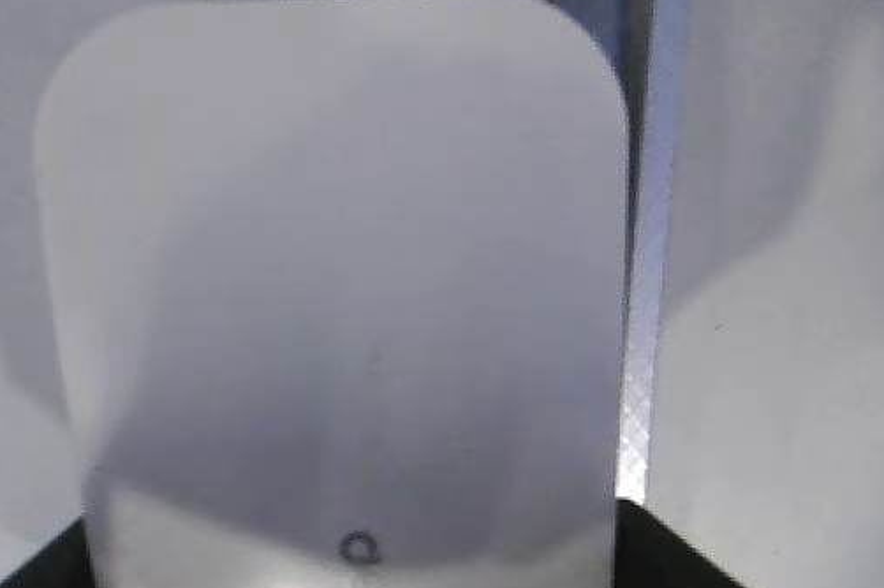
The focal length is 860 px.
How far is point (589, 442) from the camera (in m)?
0.095
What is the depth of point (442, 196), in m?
0.086
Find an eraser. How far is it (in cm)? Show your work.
Position in the image: (328, 298)
Edges: (69, 408), (617, 408)
Apparent span = 617 - 69 = 548 px
True span ≈ 5.9 cm
Distance = focal length × true span / apparent span = 860 × 5.9 / 548 = 9.3 cm
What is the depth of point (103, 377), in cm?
9.0
